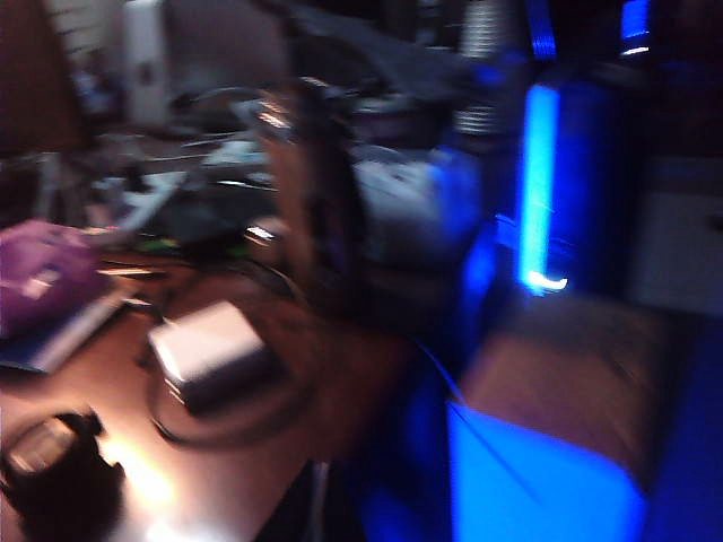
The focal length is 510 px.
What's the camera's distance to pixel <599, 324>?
41 centimetres
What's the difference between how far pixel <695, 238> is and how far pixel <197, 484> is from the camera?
178 centimetres
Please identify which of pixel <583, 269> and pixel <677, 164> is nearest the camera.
Pixel <583, 269>
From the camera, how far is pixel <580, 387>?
36 centimetres
